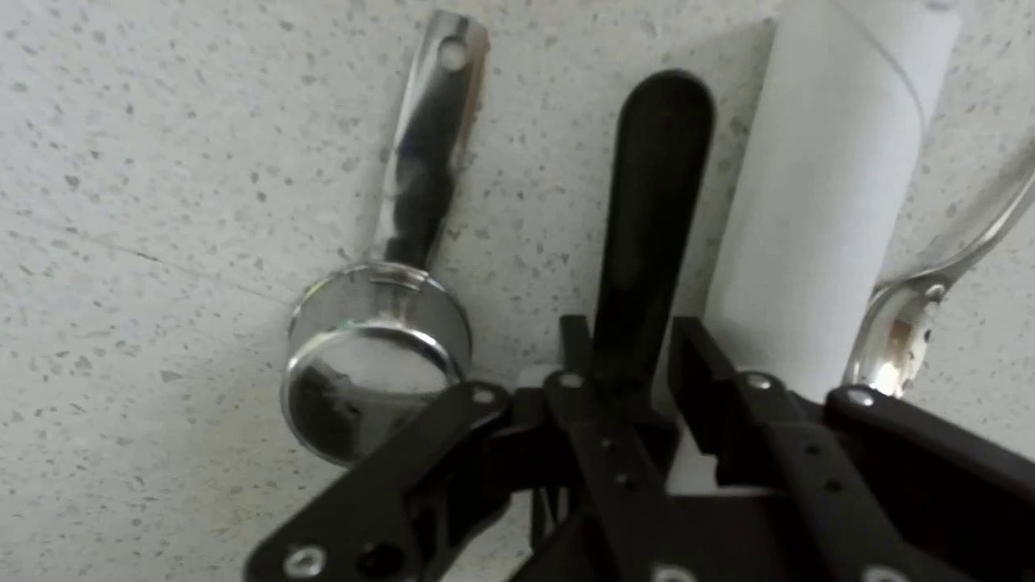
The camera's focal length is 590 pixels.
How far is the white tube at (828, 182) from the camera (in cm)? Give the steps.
Real span: about 4.2 cm
Opposite edges: (744, 156), (901, 205)
Apparent span = sqrt((901 - 744)^2 + (205 - 156)^2) = 164 px
Depth = focal length * real span / apparent span = 590 * 4.2 / 164 = 15.1 cm
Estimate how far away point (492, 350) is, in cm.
19.1
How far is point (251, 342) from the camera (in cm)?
17.5
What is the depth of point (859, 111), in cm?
14.7
